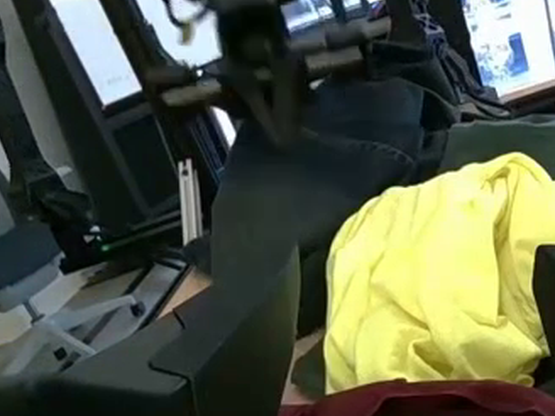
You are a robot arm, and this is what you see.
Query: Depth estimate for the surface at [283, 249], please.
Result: Roughly 46.8cm
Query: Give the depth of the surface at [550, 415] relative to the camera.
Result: Roughly 22.5cm
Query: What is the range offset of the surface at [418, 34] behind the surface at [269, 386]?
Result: Roughly 55.4cm
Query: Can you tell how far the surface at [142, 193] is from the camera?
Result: Roughly 341.4cm
